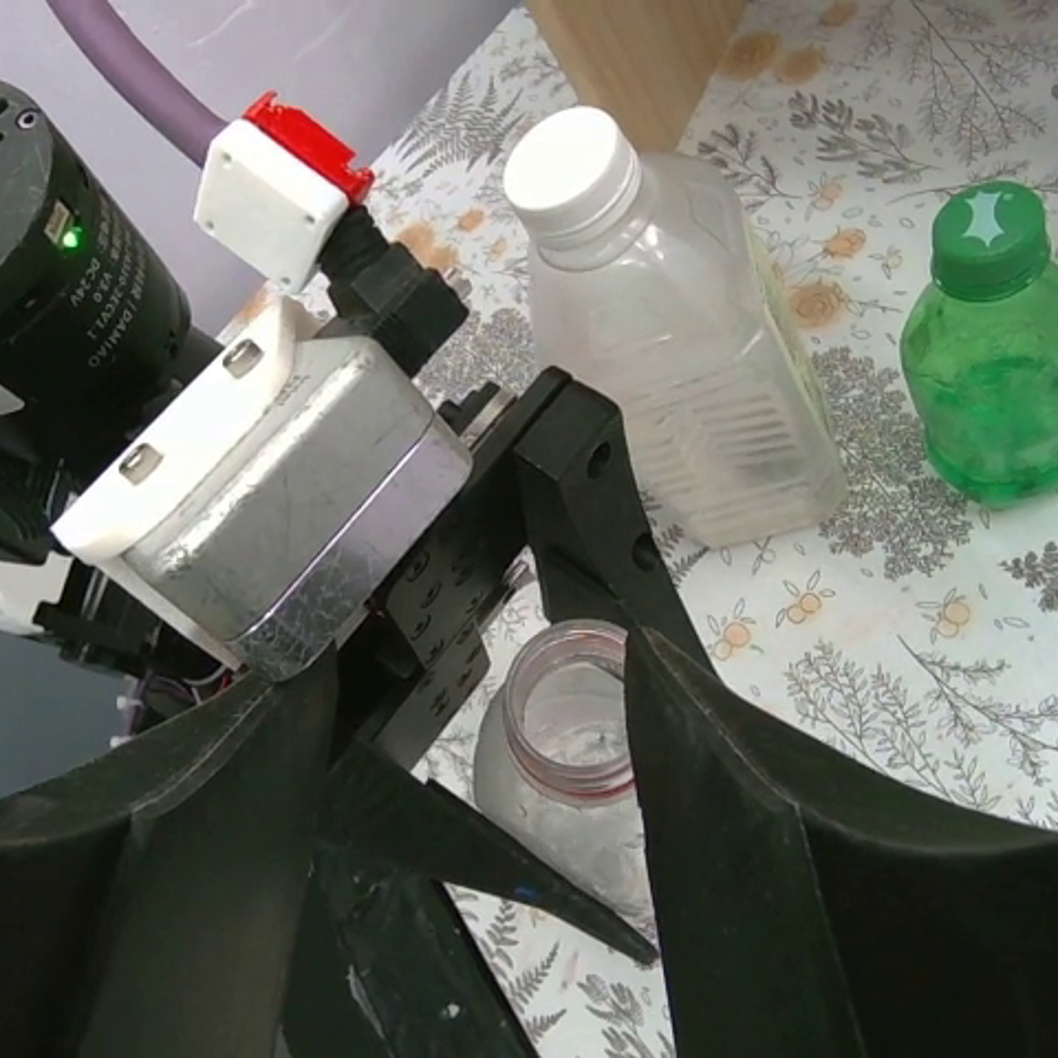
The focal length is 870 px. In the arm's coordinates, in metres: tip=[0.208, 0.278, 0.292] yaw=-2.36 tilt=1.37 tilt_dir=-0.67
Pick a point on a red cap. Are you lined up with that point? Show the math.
Red cap: at (289, 126)
Going straight down, the gripper lands at: (479, 650)
Error right in the image: about 0.012 m (as if seen from straight overhead; perspective puts the point's pixel left of the landing spot)
Error up in the image: about 0.050 m
Image right, in the arm's axes = (cos(yaw), sin(yaw)) = (cos(-2.36), sin(-2.36)) = (-0.710, -0.704)
Image up, in the arm's axes = (-sin(yaw), cos(yaw)) = (0.704, -0.710)
Move = error right * image right + error up * image up = 0.012 * (-0.710, -0.704) + 0.050 * (0.704, -0.710) = (0.027, -0.044) m
Goal = tip + move = (0.208, 0.278) + (0.027, -0.044) = (0.235, 0.234) m
Distance to move = sqrt(0.027^2 + (-0.044)^2) = 0.052 m
Lined up (within 0.02 m)? 0.052 >= 0.02, so no
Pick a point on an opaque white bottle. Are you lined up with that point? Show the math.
Opaque white bottle: at (655, 292)
Going straight down, the gripper lands at: (479, 650)
Error right in the image: about 0.010 m
Error up in the image: about 0.145 m
Image right, in the arm's axes = (cos(yaw), sin(yaw)) = (cos(-2.36), sin(-2.36)) = (-0.710, -0.704)
Image up, in the arm's axes = (-sin(yaw), cos(yaw)) = (0.704, -0.710)
Move = error right * image right + error up * image up = 0.010 * (-0.710, -0.704) + 0.145 * (0.704, -0.710) = (0.095, -0.110) m
Goal = tip + move = (0.208, 0.278) + (0.095, -0.110) = (0.303, 0.168) m
Distance to move = sqrt(0.095^2 + (-0.110)^2) = 0.145 m
Lined up (within 0.02 m)? 0.145 >= 0.02, so no
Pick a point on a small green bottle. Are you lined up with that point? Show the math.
Small green bottle: at (999, 351)
Going straight down, the gripper lands at: (479, 650)
Error right in the image: about 0.101 m
Error up in the image: about 0.130 m
Image right, in the arm's axes = (cos(yaw), sin(yaw)) = (cos(-2.36), sin(-2.36)) = (-0.710, -0.704)
Image up, in the arm's axes = (-sin(yaw), cos(yaw)) = (0.704, -0.710)
Move = error right * image right + error up * image up = 0.101 * (-0.710, -0.704) + 0.130 * (0.704, -0.710) = (0.020, -0.163) m
Goal = tip + move = (0.208, 0.278) + (0.020, -0.163) = (0.228, 0.115) m
Distance to move = sqrt(0.020^2 + (-0.163)^2) = 0.164 m
Lined up (within 0.02 m)? 0.164 >= 0.02, so no
